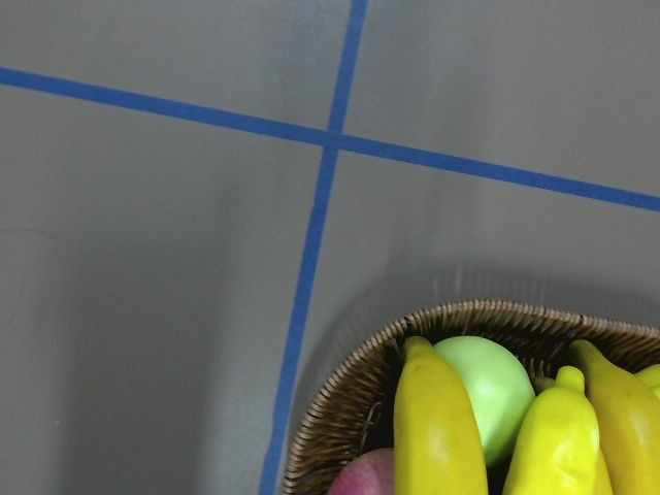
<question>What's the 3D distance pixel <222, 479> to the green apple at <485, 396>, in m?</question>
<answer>It's about 0.178 metres.</answer>
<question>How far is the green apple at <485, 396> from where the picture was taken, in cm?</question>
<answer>21.9 centimetres or so.</answer>
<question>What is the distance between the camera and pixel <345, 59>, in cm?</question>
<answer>Roughly 30.3 centimetres from the viewpoint.</answer>
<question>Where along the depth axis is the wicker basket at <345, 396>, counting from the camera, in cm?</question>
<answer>It's 27.4 centimetres away.</answer>
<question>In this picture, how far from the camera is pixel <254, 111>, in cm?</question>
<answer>Approximately 29.8 centimetres.</answer>
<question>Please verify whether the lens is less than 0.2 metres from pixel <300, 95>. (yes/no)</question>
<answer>no</answer>
